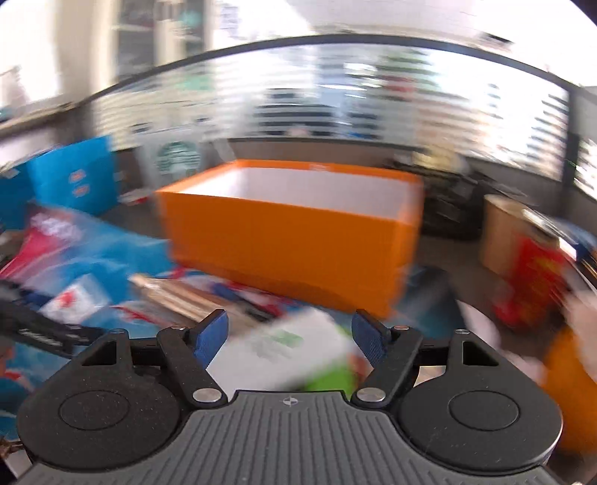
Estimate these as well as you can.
Q: More than 1000 mm between the camera and the spot at pixel [288, 174]? Answer yes or no.
A: No
Q: More than 500 mm between the camera and the metallic bottle at [172, 295]? Answer yes or no.
A: No
Q: More than 620 mm between the camera and the tan cylinder at [504, 231]? Answer yes or no.
A: No
Q: More than 600 mm between the camera and the orange box at [291, 239]? Answer yes or no.
A: No
Q: More than 800 mm between the camera and the spot at pixel [477, 182]? Answer yes or no.
A: No
Q: More than 320 mm between the camera and the spot at pixel [101, 240]? Answer yes or no.
A: Yes
